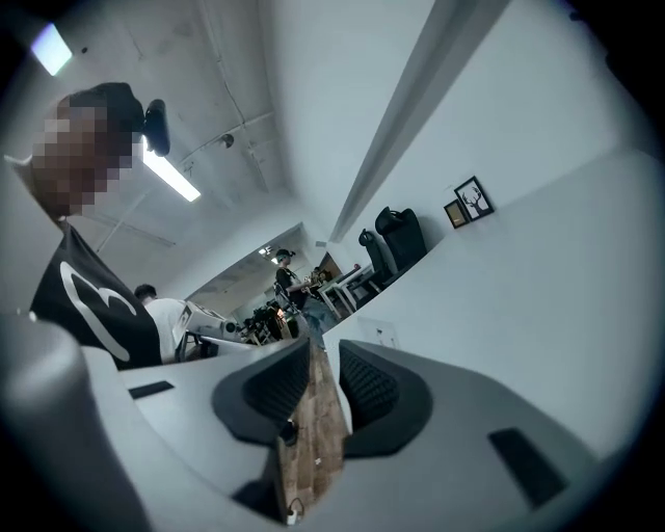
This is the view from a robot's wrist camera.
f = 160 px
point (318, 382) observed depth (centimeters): 149
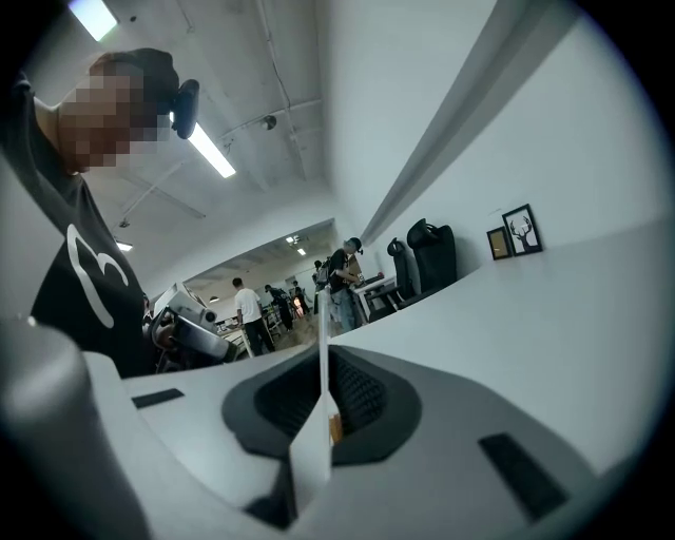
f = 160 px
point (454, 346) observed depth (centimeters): 27
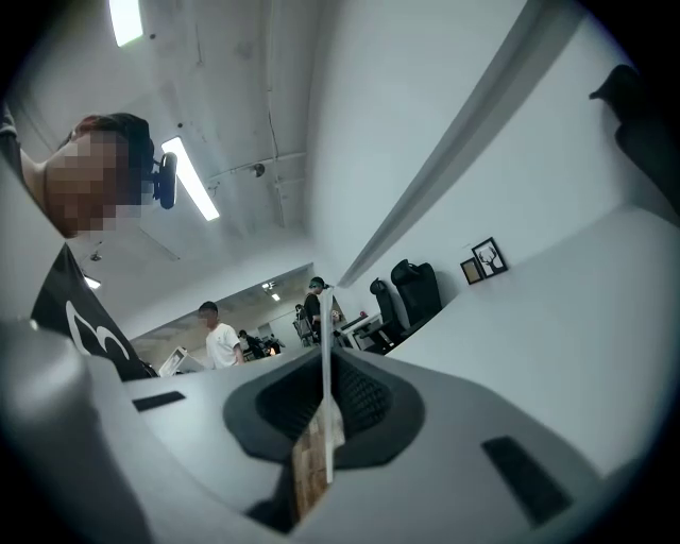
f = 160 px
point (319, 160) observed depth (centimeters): 158
